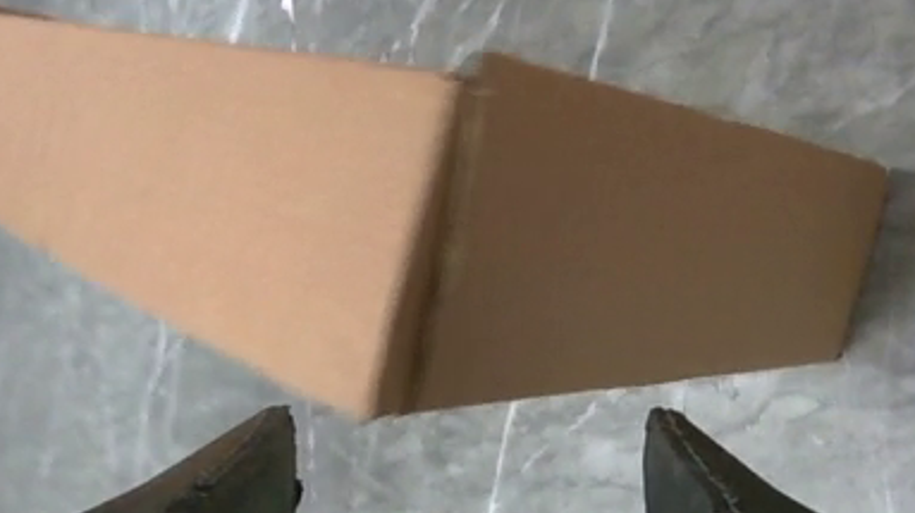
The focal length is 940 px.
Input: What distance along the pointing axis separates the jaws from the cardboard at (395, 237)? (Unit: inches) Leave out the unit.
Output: 1.1
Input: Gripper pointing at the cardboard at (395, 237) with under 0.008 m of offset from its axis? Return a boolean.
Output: False
